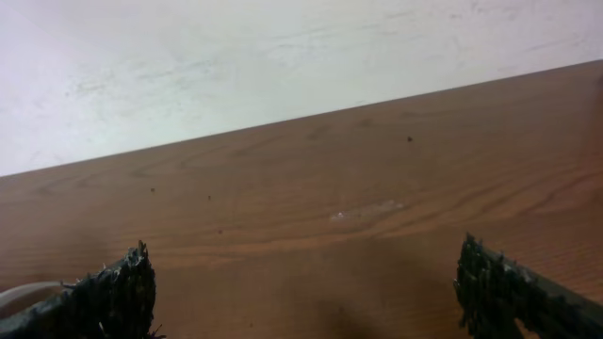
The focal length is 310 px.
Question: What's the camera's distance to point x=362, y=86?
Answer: 583 mm

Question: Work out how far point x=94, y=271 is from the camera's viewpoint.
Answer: 364 mm

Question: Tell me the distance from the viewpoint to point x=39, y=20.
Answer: 508 mm

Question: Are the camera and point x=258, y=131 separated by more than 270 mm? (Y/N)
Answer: Y

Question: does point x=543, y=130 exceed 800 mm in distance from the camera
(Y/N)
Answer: N

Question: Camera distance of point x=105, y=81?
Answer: 560 mm

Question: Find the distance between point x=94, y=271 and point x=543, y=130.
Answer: 609 mm

